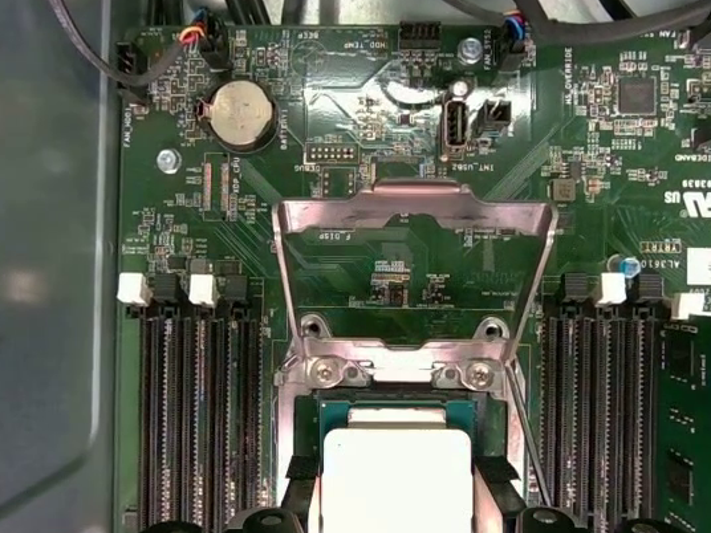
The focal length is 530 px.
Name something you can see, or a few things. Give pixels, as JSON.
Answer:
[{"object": "cpu cover", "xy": [413, 206]}]

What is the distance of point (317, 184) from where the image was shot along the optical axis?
0.165 meters

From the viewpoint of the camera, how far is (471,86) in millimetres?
163

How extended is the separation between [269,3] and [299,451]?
0.498ft

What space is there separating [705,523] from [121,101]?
8.14 inches

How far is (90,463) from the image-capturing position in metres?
0.157

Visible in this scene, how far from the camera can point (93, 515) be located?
15.9 centimetres

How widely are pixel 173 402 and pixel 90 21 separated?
11.6cm

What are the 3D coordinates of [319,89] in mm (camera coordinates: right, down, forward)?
(-11, -56, 166)

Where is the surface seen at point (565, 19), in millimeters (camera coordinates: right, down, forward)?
(71, -84, 176)

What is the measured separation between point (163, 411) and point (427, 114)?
0.124m

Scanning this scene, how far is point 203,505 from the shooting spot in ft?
0.534

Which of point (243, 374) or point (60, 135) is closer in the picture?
point (60, 135)

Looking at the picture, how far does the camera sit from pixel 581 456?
15.7 centimetres

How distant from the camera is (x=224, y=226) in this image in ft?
0.547

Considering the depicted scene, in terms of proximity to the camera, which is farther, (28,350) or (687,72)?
(687,72)

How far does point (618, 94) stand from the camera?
0.161 meters
